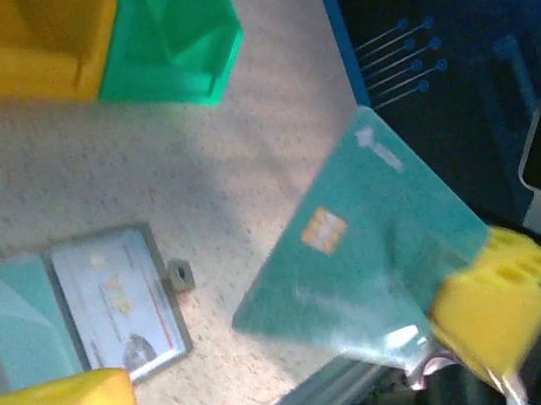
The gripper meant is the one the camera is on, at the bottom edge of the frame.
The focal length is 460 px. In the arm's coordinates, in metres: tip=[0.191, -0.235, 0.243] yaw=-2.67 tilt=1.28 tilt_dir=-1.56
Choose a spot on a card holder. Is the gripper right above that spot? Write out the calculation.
Card holder: pixel (68, 317)
Where the gripper would land: left of the image
Offset right in the image ~ 0.038 m
Offset up in the image ~ 0.074 m
Image right, in the arm's axes = (cos(yaw), sin(yaw)) = (cos(-2.67), sin(-2.67)) = (-0.891, -0.454)
Image up, in the arm's axes = (-sin(yaw), cos(yaw)) = (0.454, -0.891)
Move = offset right * image right + offset up * image up = 0.038 * (-0.891, -0.454) + 0.074 * (0.454, -0.891) = (0.000, -0.083) m
Target = tip + move = (0.191, -0.235) + (0.000, -0.083) = (0.191, -0.318) m
Distance to move = sqrt(0.000**2 + (-0.083)**2) = 0.083 m
Lined up (within 0.02 m)? 0.083 >= 0.02, so no
